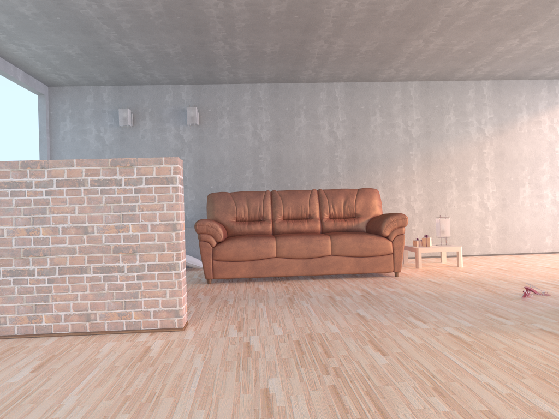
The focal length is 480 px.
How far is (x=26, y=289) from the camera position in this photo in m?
2.89

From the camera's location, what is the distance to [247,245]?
4.85 metres

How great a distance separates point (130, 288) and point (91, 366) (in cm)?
69

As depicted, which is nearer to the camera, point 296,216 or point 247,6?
point 247,6

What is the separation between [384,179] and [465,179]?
1167mm

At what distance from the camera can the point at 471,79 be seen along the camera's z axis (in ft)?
22.1

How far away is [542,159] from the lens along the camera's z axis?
686cm

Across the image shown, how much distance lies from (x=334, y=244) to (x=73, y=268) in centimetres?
270

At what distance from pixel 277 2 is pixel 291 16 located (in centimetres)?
32

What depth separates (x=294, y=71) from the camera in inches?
241

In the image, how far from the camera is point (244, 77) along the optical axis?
248 inches

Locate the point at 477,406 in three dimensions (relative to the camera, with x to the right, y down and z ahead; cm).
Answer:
(70, 69, 170)

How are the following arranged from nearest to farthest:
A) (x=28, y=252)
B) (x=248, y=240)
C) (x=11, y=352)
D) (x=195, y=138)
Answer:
(x=11, y=352)
(x=28, y=252)
(x=248, y=240)
(x=195, y=138)

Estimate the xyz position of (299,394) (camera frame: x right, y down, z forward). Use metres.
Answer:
(0.08, 0.71, 1.87)

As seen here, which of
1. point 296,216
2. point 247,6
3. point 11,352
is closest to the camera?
point 11,352

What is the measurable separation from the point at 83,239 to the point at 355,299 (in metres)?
2.06

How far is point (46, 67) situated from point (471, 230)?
231 inches

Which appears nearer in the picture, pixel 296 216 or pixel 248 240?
pixel 248 240

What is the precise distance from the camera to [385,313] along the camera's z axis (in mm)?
3241

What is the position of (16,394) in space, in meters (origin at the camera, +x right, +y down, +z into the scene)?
(-1.06, 0.75, 1.95)

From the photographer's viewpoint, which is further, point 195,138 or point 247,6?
point 195,138

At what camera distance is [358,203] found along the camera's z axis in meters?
5.65

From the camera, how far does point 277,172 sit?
6.64m
